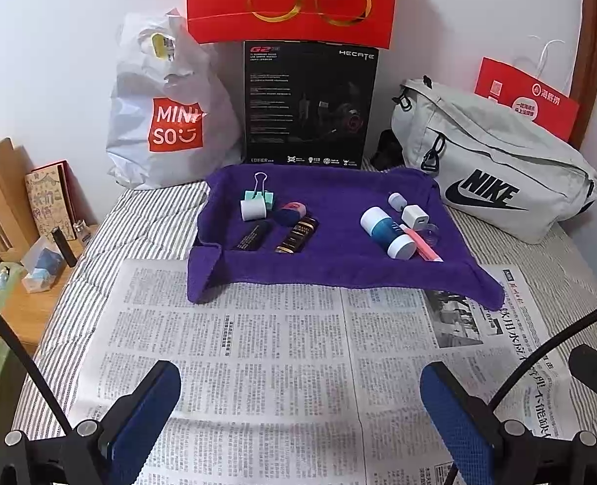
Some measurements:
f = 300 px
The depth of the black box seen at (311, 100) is 45.9 centimeters.
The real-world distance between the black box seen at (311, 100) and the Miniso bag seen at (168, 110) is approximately 22.4 centimeters.
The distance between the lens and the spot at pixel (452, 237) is 36.8 centimeters.
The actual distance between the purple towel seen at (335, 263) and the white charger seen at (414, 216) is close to 16.0 centimeters.
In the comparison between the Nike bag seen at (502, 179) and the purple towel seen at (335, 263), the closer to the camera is the purple towel.
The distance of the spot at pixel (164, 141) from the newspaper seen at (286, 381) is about 37.5 centimeters.
